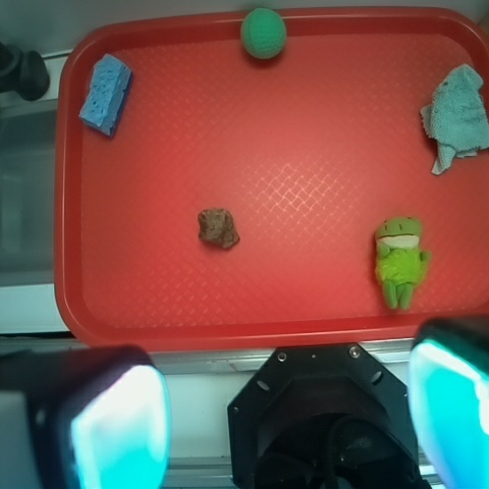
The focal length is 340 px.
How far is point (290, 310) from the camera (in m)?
0.292
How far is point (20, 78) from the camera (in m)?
0.292
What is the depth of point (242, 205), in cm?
30.0
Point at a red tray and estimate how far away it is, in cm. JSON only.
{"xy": [287, 325], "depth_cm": 28.6}
